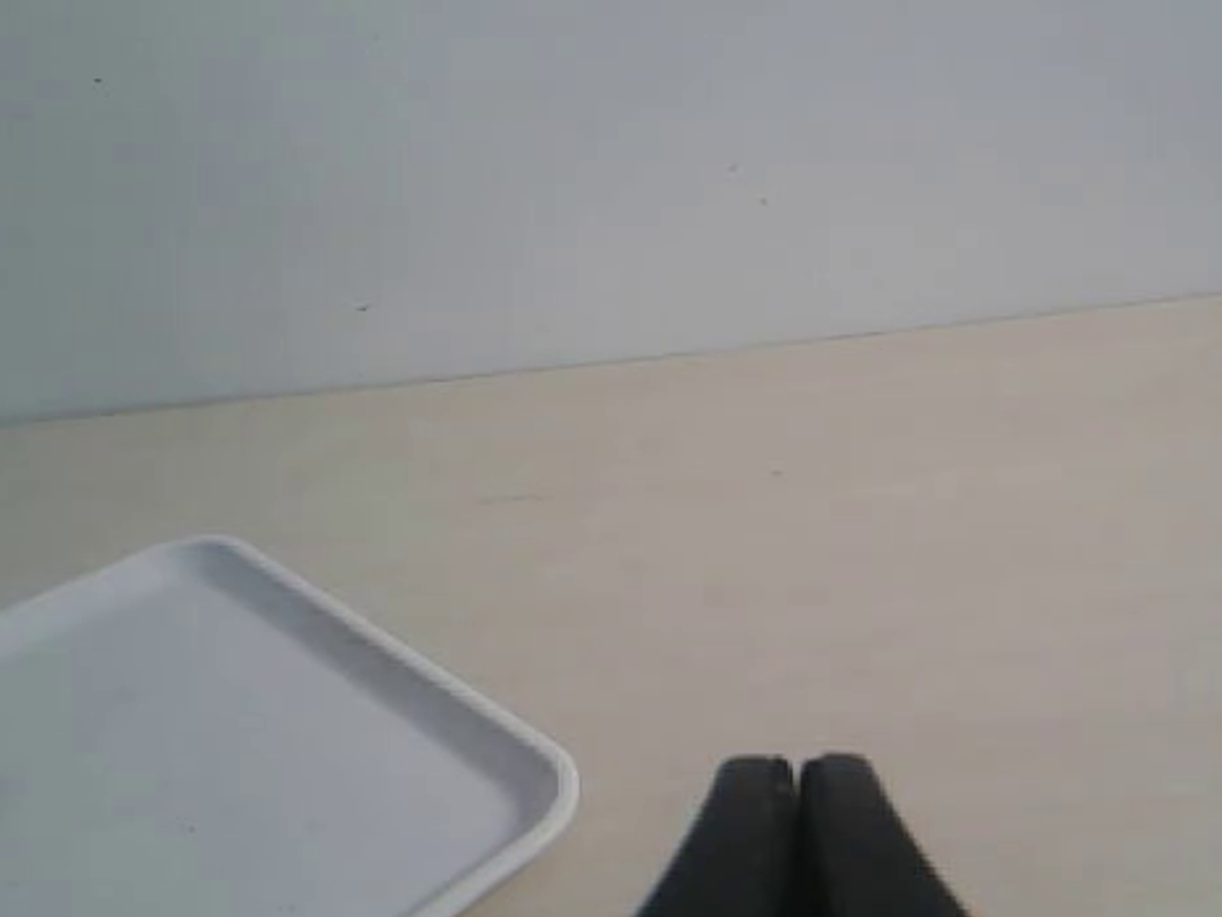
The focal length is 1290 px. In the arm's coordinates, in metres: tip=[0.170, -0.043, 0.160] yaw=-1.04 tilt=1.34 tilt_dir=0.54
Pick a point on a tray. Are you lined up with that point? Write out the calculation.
Tray: at (238, 810)
Spot straight below the gripper: below the picture
Error right in the picture ≈ -0.178 m
Error up in the picture ≈ 0.204 m
Picture right, in the arm's axes = (cos(yaw), sin(yaw)) = (cos(-1.04), sin(-1.04)) = (0.506, -0.862)
Picture up, in the arm's axes = (-sin(yaw), cos(yaw)) = (0.862, 0.506)
Move = error right × picture right + error up × picture up = -0.178 × (0.506, -0.862) + 0.204 × (0.862, 0.506) = (0.086, 0.257) m
Goal = tip + move = (0.170, -0.043) + (0.086, 0.257) = (0.256, 0.214) m
Length of the move = √(0.086² + 0.257²) = 0.271 m
Lined up (within 0.02 m)? 0.271 ≥ 0.02, so no
